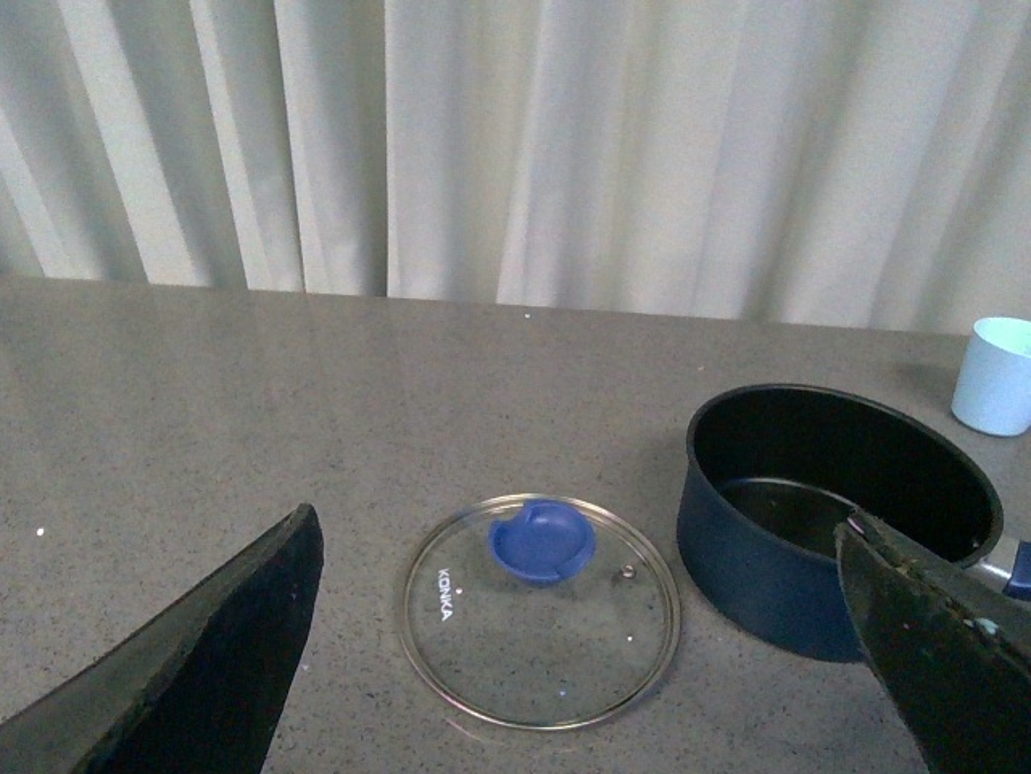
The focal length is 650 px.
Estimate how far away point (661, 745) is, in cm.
31.2
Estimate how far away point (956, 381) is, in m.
0.623
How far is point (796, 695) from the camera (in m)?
0.337
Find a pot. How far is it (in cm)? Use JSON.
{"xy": [790, 458], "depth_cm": 46.7}
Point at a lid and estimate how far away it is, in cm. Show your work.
Position in the image: (542, 605)
Edges: (400, 612), (679, 612)
Apparent span = 679 - 400 = 279 px
Actual span ~ 16.4 cm
Depth = focal length * actual span / apparent span = 650 * 16.4 / 279 = 38.2 cm
